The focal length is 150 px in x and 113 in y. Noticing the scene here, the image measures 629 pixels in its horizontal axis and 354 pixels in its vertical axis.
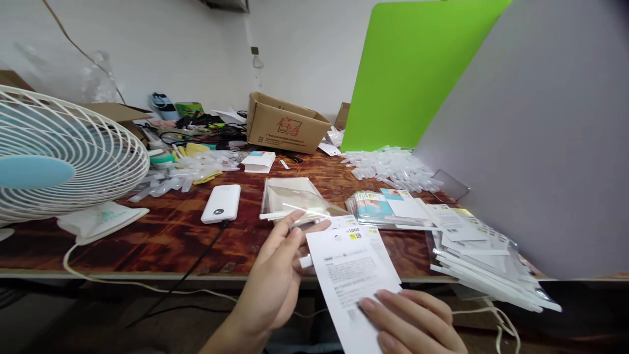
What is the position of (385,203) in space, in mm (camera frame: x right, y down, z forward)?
(192, 88, 407)

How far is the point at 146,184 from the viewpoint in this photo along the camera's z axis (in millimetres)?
456

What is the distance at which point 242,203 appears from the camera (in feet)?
1.396

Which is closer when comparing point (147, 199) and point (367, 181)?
point (147, 199)

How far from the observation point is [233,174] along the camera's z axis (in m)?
0.545

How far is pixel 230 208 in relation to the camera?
369 millimetres

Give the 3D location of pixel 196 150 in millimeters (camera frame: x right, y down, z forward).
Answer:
(-419, -133, 551)

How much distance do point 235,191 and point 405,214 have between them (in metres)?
0.452

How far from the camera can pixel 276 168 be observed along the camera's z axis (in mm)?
615

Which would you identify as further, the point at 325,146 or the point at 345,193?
the point at 325,146

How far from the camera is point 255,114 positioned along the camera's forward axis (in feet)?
1.754

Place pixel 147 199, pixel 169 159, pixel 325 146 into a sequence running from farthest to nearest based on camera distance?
pixel 325 146 → pixel 169 159 → pixel 147 199

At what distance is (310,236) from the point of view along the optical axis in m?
0.196

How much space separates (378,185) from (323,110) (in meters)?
1.646

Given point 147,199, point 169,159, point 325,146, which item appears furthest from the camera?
point 325,146

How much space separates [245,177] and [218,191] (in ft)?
0.407

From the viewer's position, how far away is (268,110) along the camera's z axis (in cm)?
52.4

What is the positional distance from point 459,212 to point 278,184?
1.824 ft

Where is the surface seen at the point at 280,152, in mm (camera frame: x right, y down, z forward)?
(-153, -164, 722)

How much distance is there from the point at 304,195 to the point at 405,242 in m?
0.277

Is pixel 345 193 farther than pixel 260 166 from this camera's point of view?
No

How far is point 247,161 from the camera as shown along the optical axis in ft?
1.860

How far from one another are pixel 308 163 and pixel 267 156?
174 millimetres
